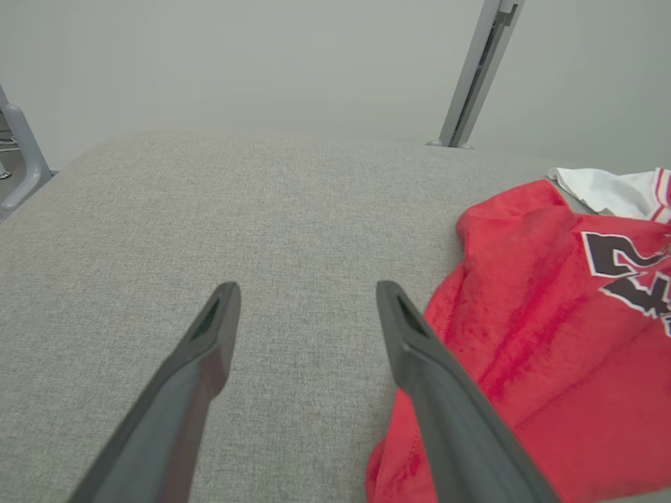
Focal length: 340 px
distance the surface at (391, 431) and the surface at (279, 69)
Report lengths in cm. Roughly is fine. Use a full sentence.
Between the surface at (391, 431) and the surface at (279, 69), the distance is 68 centimetres.
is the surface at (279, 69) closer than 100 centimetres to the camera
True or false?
true
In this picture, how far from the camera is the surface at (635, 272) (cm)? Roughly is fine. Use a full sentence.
Along the camera's viewing axis, the surface at (635, 272) is 24 centimetres out.
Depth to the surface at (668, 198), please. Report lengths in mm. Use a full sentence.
Along the camera's viewing axis, the surface at (668, 198) is 333 millimetres out.
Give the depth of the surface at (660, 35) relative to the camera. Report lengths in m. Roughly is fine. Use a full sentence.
Seen from the camera, the surface at (660, 35) lies at a depth of 0.63 metres.
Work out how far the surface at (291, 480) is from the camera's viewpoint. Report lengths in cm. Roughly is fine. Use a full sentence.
The surface at (291, 480) sits 16 centimetres from the camera.
